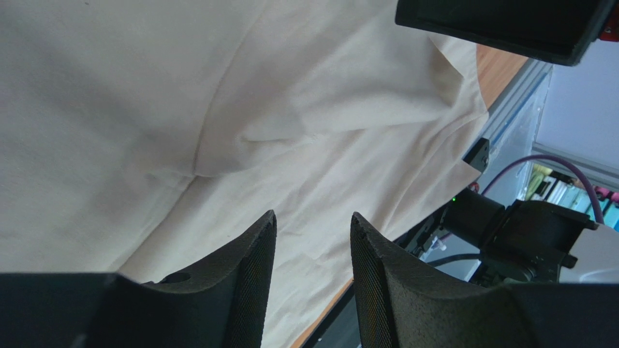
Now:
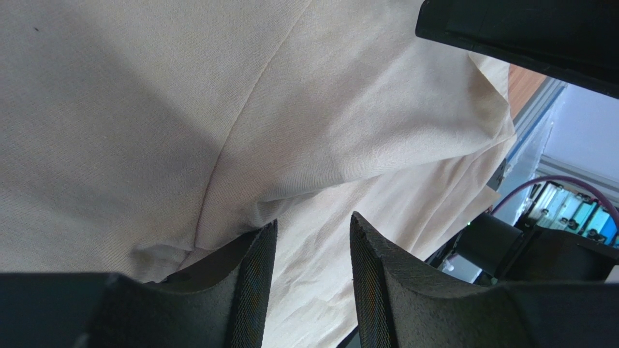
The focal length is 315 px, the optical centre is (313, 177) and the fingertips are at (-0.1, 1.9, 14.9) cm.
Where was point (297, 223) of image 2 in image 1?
[279, 174]
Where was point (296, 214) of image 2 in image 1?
[277, 164]
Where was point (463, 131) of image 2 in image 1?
[420, 98]
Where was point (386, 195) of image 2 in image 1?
[363, 162]
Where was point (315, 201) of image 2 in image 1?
[293, 154]
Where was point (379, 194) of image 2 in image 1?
[355, 158]
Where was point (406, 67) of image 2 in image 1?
[364, 42]
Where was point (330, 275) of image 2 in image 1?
[315, 231]
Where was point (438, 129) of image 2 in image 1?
[396, 94]
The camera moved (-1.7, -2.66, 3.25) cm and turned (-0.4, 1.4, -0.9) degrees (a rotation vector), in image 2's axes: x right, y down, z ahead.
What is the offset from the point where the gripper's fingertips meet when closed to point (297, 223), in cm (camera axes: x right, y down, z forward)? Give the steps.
In image 1: (279, 174)
Lens distortion: small
Corrected for the turn = (279, 174) rotated by (0.4, -1.4, 0.9) degrees = (271, 171)
Parallax in y = 171 - 223 = -52 px
Pixels from centre = 171 - 177 = -6 px
Depth = (focal length · move down - pixels from centre · move ahead) / parallax = (315 · (-2.66) - (-6) · 3.25) / (-52) = (-837.9 - (-19.5)) / (-52) = -818.4 / (-52) = 15.7 cm
Right of the camera = (x - centre x) · depth / focal length = (297 - 313) · 15.7 / 315 = -0.8 cm
Down from the camera = (y - centre y) · depth / focal length = (223 - 177) · 15.7 / 315 = 2.3 cm
Offset = (right, down, depth) - fingertips = (-0.8, 2.3, 15.7) - (-0.1, 1.9, 14.9) = (-0.7, 0.4, 0.8) cm
Would the fingertips close on that exact spot? yes
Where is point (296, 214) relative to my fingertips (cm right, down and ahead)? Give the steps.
In image 1: (277, 164)
Lens distortion: small
Corrected for the turn = (277, 164) rotated by (0.4, -1.4, 0.9) degrees = (269, 161)
Parallax in y = 161 - 214 = -53 px
Pixels from centre = 161 - 177 = -16 px
Depth = (focal length · move down - pixels from centre · move ahead) / parallax = (315 · (-2.66) - (-16) · 3.25) / (-53) = (-837.9 - (-52)) / (-53) = -785.9 / (-53) = 14.8 cm
Right of the camera = (x - centre x) · depth / focal length = (296 - 313) · 14.8 / 315 = -0.8 cm
Down from the camera = (y - centre y) · depth / focal length = (214 - 177) · 14.8 / 315 = 1.7 cm
Offset = (right, down, depth) - fingertips = (-0.8, 1.7, 14.8) - (-0.1, 1.9, 14.9) = (-0.7, -0.2, -0.1) cm
Would the fingertips close on that exact spot? yes
